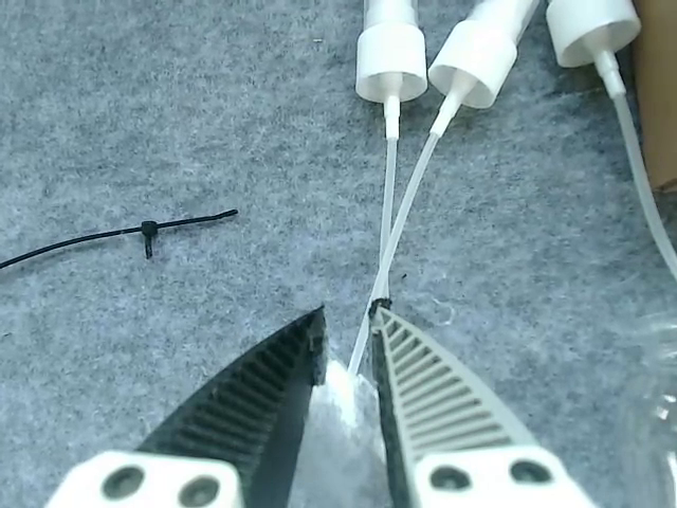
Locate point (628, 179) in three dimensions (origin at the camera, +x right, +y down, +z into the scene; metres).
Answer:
(0.091, -0.023, 0.150)

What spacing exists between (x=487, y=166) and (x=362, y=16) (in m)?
0.07

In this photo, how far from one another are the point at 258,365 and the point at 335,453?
0.06m

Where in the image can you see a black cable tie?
[148,230]

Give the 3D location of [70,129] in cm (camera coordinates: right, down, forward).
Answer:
(-10.6, -4.9, 19.0)

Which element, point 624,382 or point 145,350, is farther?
point 145,350

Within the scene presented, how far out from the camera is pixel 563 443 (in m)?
0.15

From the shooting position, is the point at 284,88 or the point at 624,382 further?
the point at 284,88

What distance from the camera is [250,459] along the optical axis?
8.0cm

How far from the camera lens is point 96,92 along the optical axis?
189 millimetres

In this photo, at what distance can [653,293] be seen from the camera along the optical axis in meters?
0.15

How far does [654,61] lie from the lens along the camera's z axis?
0.449 feet

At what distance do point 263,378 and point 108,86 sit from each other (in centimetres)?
14.6

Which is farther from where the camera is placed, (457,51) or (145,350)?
(145,350)

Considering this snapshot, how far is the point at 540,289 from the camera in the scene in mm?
153

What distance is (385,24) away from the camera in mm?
149

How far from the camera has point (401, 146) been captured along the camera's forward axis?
0.17 m

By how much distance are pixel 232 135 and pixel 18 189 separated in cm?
9.2
